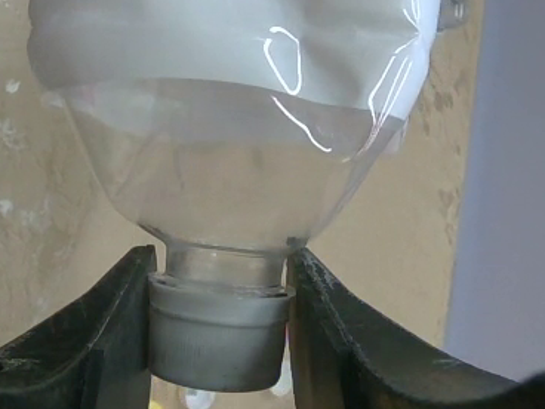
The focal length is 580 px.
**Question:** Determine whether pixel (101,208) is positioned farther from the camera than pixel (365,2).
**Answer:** yep

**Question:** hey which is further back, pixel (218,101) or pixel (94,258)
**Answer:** pixel (94,258)

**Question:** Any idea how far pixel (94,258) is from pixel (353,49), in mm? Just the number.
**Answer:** 340

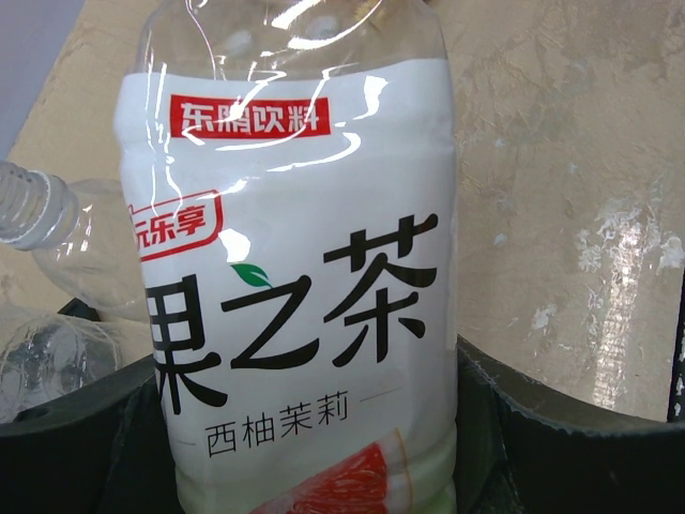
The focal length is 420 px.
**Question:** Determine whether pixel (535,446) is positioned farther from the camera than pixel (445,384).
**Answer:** nope

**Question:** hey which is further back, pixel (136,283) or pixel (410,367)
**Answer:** pixel (136,283)

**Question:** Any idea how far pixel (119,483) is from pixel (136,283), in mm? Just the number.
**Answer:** 127

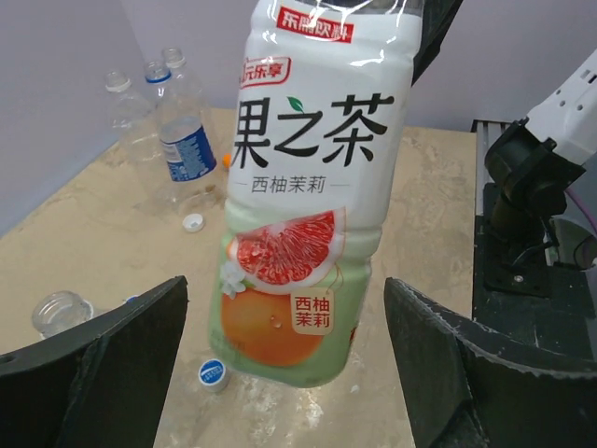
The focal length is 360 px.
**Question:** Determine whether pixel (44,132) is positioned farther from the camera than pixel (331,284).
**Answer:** yep

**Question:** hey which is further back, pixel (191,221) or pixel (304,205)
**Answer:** pixel (191,221)

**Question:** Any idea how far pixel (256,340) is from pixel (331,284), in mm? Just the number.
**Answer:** 47

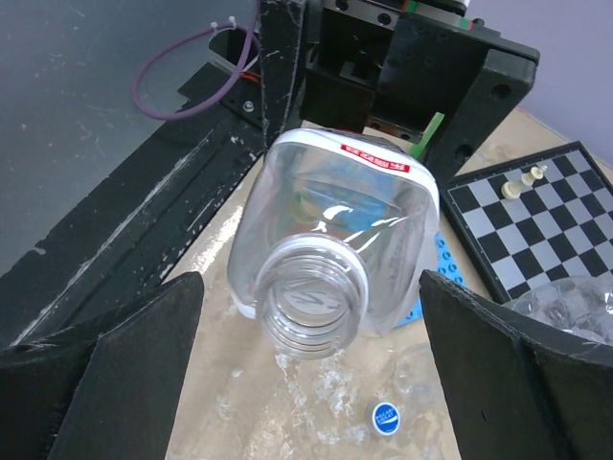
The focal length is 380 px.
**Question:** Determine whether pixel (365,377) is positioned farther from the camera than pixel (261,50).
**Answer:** yep

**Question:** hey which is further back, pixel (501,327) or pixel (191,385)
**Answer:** pixel (191,385)

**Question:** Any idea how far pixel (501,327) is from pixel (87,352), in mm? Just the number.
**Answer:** 91

